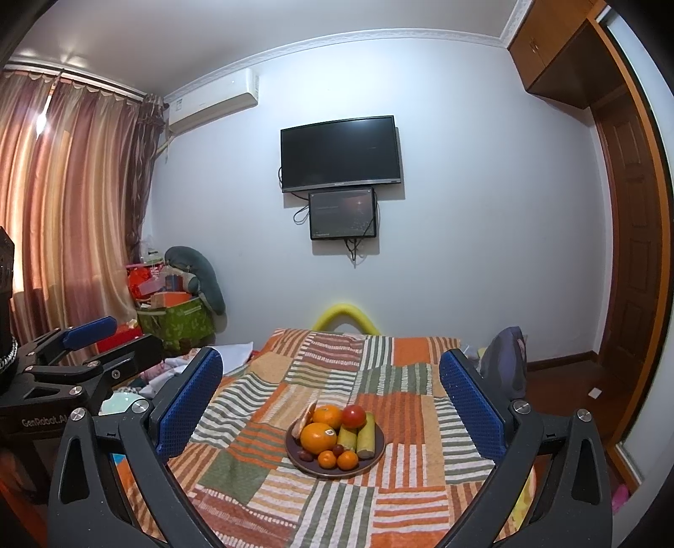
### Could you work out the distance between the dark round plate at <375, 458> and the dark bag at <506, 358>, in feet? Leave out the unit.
4.2

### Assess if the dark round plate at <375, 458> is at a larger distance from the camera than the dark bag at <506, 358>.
nope

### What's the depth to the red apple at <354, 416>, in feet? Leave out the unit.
1.5

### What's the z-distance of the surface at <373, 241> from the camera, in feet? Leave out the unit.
5.1

